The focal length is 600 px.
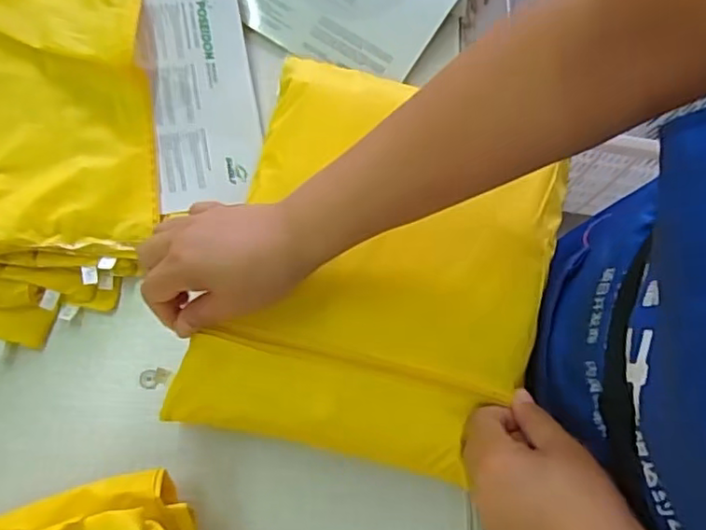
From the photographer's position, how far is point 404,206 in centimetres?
34.8

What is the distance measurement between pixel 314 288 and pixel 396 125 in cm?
12.9

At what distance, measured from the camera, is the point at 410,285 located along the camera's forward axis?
0.402 m

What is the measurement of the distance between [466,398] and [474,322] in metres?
0.050

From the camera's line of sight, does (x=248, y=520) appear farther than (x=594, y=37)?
Yes

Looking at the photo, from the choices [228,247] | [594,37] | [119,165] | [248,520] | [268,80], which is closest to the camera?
[594,37]

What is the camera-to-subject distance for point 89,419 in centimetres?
44.2

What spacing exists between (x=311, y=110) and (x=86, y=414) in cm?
28.8

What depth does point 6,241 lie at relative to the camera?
426mm

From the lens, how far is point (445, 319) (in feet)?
1.305

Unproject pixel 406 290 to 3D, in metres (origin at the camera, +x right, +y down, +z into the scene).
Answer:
(0.035, 0.017, 0.401)

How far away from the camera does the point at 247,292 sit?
36.0cm

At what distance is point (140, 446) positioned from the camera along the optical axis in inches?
17.02

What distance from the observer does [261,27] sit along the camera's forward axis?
54.6cm

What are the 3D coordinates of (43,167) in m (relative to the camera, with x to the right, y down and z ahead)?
(-0.239, -0.075, 0.456)

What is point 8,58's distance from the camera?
47.1 cm

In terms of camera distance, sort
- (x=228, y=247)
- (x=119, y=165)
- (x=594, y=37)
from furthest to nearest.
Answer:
(x=119, y=165) > (x=228, y=247) > (x=594, y=37)

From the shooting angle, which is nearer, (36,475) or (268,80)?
(36,475)

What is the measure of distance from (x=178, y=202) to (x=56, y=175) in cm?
9.3

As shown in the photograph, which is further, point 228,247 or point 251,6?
point 251,6

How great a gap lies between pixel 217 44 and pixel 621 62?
0.351m

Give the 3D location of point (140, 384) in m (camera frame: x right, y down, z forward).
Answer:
(-0.161, 0.091, 0.449)

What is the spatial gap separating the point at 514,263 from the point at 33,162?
37.0 centimetres
